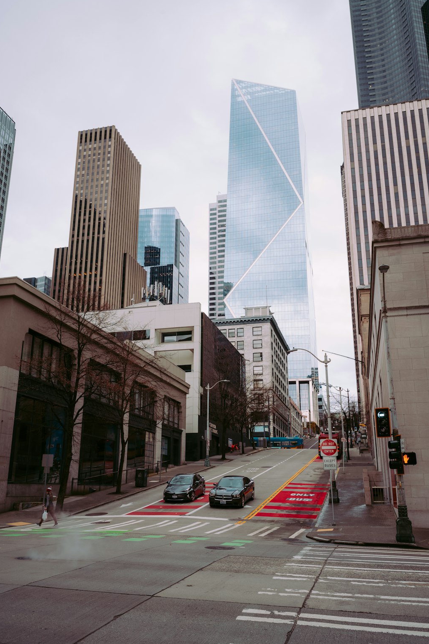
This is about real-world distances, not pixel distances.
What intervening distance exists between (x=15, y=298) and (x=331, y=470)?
20022 mm

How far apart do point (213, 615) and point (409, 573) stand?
220 inches

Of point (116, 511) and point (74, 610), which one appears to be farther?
point (116, 511)

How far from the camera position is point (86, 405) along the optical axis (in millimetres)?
35385

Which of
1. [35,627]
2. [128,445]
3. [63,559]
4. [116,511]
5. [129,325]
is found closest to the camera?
[35,627]

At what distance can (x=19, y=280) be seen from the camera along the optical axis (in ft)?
94.4

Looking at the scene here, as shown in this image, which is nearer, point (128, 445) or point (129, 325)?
point (128, 445)

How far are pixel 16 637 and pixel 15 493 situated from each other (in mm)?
23444

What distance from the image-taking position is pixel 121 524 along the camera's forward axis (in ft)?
73.5

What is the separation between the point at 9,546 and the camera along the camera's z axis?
49.4 feet

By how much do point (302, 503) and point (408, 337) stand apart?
13026 millimetres

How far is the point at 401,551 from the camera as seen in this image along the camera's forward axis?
15777mm

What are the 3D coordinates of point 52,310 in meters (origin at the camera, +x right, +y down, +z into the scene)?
(-10.35, -0.71, 31.89)

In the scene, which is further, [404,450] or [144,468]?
[144,468]

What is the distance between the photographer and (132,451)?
44.2 meters

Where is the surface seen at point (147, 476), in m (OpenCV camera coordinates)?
(-5.92, 13.77, 44.15)

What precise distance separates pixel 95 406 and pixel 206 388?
1208 inches

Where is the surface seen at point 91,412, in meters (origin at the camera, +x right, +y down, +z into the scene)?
(-9.00, 6.62, 36.28)

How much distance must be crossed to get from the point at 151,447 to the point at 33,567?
3850 cm

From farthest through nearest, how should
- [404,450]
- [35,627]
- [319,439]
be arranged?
[319,439] → [404,450] → [35,627]

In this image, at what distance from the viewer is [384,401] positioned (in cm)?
2938

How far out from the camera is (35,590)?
354 inches

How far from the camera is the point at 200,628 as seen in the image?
6875mm
